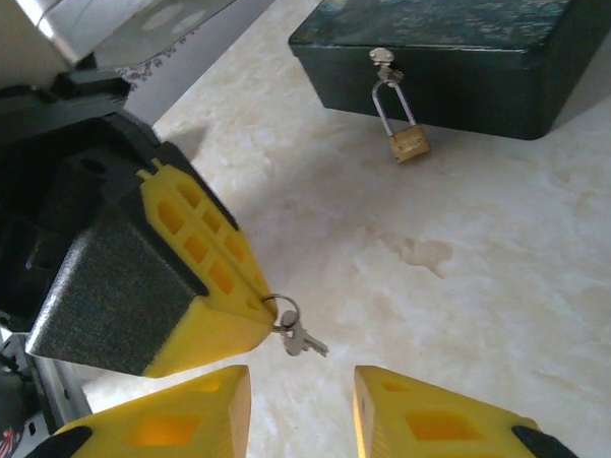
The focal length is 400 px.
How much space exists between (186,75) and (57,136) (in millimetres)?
693

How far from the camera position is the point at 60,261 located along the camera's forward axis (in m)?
0.102

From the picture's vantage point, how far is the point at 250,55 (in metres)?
0.629

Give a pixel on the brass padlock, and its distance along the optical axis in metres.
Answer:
(410,141), 0.344 metres

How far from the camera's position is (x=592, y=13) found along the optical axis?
0.290 meters

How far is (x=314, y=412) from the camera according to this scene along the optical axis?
0.886ft

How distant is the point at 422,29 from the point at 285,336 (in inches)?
10.98

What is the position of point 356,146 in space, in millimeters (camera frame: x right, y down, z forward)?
(51, -82, 398)

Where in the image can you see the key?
(305,339)

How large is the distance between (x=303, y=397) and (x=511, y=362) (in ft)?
0.452

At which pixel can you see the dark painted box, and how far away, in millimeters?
[452,48], 285 millimeters

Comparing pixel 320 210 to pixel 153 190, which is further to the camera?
pixel 320 210

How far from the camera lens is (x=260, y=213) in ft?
1.337

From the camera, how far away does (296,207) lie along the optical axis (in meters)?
0.389

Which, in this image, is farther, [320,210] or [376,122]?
[376,122]

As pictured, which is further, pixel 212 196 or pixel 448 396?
pixel 212 196

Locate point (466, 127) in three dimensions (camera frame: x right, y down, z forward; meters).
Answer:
(0.139, -0.088, 0.343)

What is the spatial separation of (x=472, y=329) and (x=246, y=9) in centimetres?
72.5

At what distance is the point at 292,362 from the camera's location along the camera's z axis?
29.9 cm

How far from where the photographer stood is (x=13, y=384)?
389 mm
